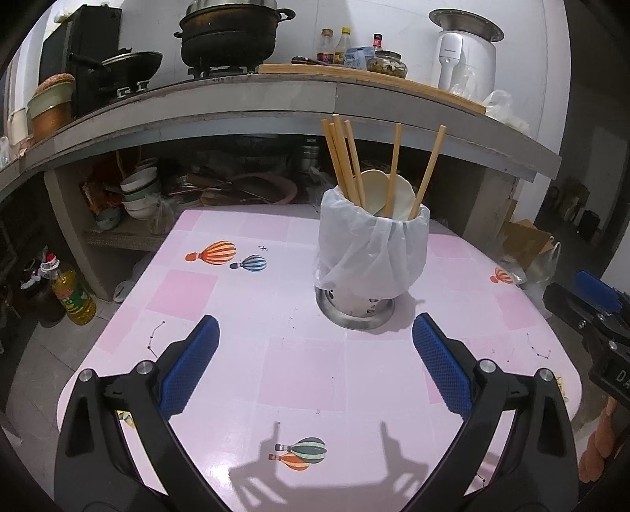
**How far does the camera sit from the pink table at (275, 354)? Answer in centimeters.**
roughly 27.6cm

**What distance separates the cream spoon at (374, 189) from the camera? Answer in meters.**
roughly 0.282m

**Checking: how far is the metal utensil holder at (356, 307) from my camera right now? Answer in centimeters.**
roughly 30.7cm

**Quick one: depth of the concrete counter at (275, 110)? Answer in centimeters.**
roughly 35.7cm

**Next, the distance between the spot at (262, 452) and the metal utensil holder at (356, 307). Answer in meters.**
roughly 0.212m

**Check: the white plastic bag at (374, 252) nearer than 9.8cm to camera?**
no

